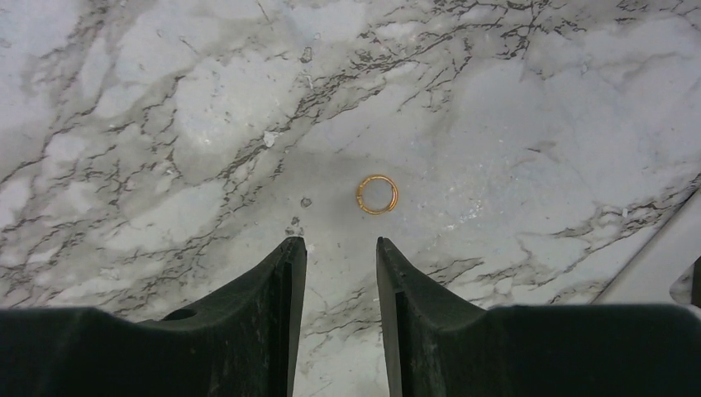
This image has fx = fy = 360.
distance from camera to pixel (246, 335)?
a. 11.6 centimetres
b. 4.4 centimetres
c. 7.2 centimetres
c
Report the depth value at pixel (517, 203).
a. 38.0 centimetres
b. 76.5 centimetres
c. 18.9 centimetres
c
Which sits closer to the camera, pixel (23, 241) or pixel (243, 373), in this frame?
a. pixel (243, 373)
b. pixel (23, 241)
a
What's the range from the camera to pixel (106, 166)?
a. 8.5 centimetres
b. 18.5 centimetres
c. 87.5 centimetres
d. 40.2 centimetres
b
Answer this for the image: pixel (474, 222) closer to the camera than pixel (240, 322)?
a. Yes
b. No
b
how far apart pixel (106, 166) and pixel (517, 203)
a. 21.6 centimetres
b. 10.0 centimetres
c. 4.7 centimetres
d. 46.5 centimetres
a
